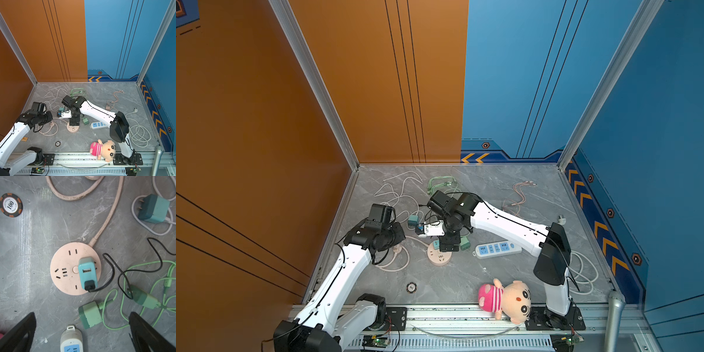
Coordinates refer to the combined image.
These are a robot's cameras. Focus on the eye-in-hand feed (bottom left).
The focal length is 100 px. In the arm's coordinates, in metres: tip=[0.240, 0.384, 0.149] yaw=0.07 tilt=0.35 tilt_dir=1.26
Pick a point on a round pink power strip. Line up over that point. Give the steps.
Round pink power strip: pixel (66, 269)
Going straight down, the gripper lands at: (76, 280)
Gap right in the image ≈ -0.019 m
Gap up in the image ≈ 0.020 m
Image right, in the arm's axes = (cos(yaw), sin(yaw)) = (cos(0.07), sin(0.07)) = (0.998, 0.070)
Image up, in the arm's axes = (-sin(yaw), cos(yaw)) = (-0.070, 0.998)
Move = gap right · image right + gap up · image up = -0.019 · (0.998, 0.070) + 0.020 · (-0.070, 0.998) = (-0.020, 0.019) m
New position = tip + move = (0.240, 0.384) + (-0.020, 0.019) = (0.220, 0.403) m
Length of the move = √((-0.020)² + 0.019²) = 0.028 m
Lined up before moving (within 0.02 m)? 0.028 ≥ 0.02, so no
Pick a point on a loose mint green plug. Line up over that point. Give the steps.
Loose mint green plug: pixel (90, 316)
Going straight down, the gripper lands at: (76, 280)
Gap right in the image ≈ 0.031 m
Gap up in the image ≈ -0.078 m
Image right, in the arm's axes = (cos(yaw), sin(yaw)) = (cos(0.07), sin(0.07)) = (0.998, 0.070)
Image up, in the arm's axes = (-sin(yaw), cos(yaw)) = (-0.070, 0.998)
Move = gap right · image right + gap up · image up = 0.031 · (0.998, 0.070) + (-0.078) · (-0.070, 0.998) = (0.036, -0.076) m
New position = tip + move = (0.240, 0.384) + (0.036, -0.076) = (0.276, 0.308) m
Length of the move = √(0.036² + (-0.076)²) = 0.084 m
Lined up before moving (within 0.02 m)? 0.084 ≥ 0.02, so no
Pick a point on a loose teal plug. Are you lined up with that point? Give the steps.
Loose teal plug: pixel (154, 209)
Going straight down, the gripper lands at: (76, 280)
Gap right in the image ≈ 0.151 m
Gap up in the image ≈ 0.129 m
Image right, in the arm's axes = (cos(yaw), sin(yaw)) = (cos(0.07), sin(0.07)) = (0.998, 0.070)
Image up, in the arm's axes = (-sin(yaw), cos(yaw)) = (-0.070, 0.998)
Move = gap right · image right + gap up · image up = 0.151 · (0.998, 0.070) + 0.129 · (-0.070, 0.998) = (0.142, 0.139) m
New position = tip + move = (0.240, 0.384) + (0.142, 0.139) = (0.382, 0.523) m
Length of the move = √(0.142² + 0.139²) = 0.199 m
Lined up (within 0.02 m)? 0.199 ≥ 0.02, so no
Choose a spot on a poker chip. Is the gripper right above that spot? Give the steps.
Poker chip: pixel (10, 204)
Going straight down, the gripper lands at: (76, 280)
Gap right in the image ≈ -0.122 m
Gap up in the image ≈ 0.134 m
Image right, in the arm's axes = (cos(yaw), sin(yaw)) = (cos(0.07), sin(0.07)) = (0.998, 0.070)
Image up, in the arm's axes = (-sin(yaw), cos(yaw)) = (-0.070, 0.998)
Move = gap right · image right + gap up · image up = -0.122 · (0.998, 0.070) + 0.134 · (-0.070, 0.998) = (-0.131, 0.125) m
New position = tip + move = (0.240, 0.384) + (-0.131, 0.125) = (0.109, 0.509) m
Length of the move = √((-0.131)² + 0.125²) = 0.181 m
Lined up (within 0.02 m)? 0.181 ≥ 0.02, so no
